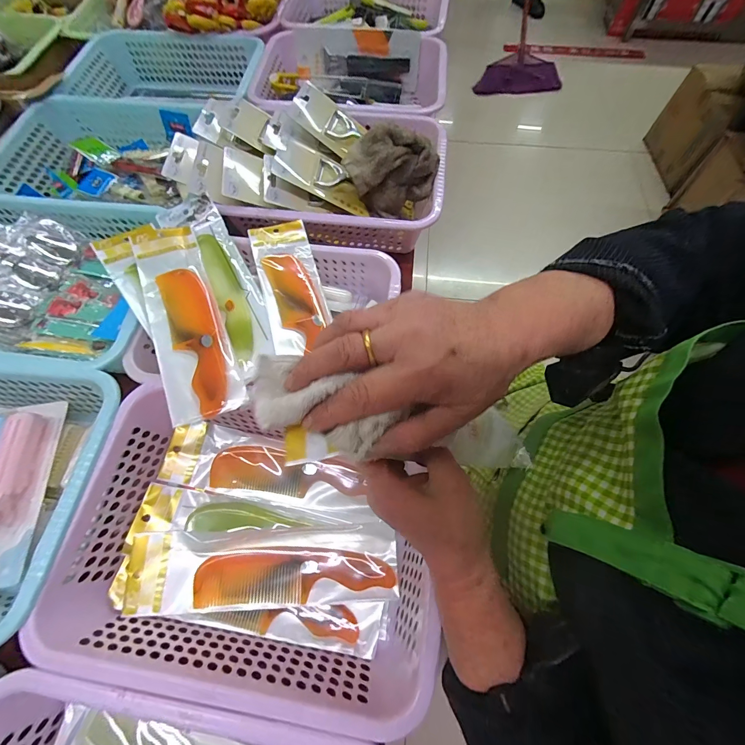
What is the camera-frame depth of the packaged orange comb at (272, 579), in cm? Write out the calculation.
Edges: (116, 575), (397, 575)
Actual size across the line of sight ≈ 28.3 cm
Size in the image = 397 - 116 = 281 px
Focal length ≈ 340 px
Depth = focal length * actual size / size in the image = 340 * 28.3 / 281 = 34.2 cm
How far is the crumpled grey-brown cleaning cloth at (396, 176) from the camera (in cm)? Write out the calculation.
Edges: (341, 164), (439, 164)
Actual size across the line of sight ≈ 14.1 cm
Size in the image = 439 - 341 = 98 px
Depth = focal length * actual size / size in the image = 340 * 14.1 / 98 = 48.9 cm
